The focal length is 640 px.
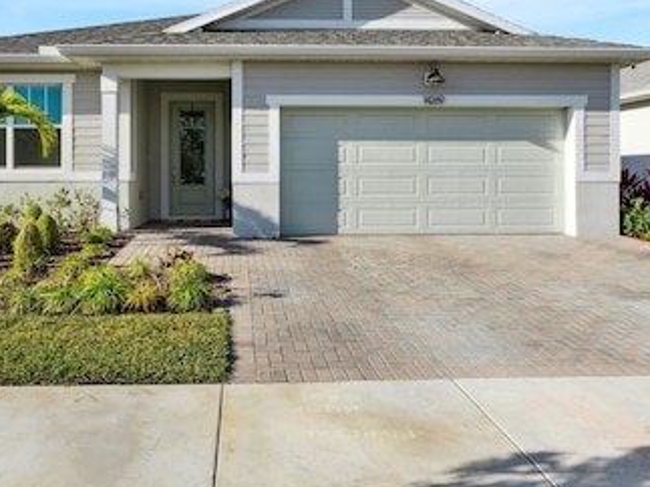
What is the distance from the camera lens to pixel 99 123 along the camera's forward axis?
12.1 meters

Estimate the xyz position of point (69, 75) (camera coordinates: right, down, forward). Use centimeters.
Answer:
(-505, -332, 1194)

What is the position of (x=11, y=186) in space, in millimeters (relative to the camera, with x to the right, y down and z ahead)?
(-6196, -1123, 11971)

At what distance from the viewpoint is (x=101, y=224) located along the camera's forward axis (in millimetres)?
11939

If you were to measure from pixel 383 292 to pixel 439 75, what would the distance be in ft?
18.5

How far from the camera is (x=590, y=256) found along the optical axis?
10590 millimetres

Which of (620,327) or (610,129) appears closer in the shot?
(620,327)

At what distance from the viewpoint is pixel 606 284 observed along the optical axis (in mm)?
8566

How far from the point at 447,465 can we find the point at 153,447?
1.60 m

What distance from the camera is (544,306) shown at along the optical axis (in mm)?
7329

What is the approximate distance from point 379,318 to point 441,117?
6.62m

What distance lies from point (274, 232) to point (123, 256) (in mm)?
3116

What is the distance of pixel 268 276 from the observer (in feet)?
27.9

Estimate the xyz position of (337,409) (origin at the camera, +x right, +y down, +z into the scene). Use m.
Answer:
(0.06, 1.07, 4.32)

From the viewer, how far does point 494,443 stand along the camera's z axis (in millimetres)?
3898

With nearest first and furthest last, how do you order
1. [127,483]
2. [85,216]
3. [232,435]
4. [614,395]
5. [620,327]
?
[127,483] < [232,435] < [614,395] < [620,327] < [85,216]

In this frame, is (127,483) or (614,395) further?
(614,395)

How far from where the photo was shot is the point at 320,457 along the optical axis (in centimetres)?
362

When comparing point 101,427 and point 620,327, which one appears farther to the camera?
point 620,327

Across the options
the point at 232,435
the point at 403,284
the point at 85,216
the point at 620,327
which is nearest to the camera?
the point at 232,435

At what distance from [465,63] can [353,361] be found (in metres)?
8.29

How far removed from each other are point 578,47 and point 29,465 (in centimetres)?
1140

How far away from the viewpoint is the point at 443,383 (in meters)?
4.91
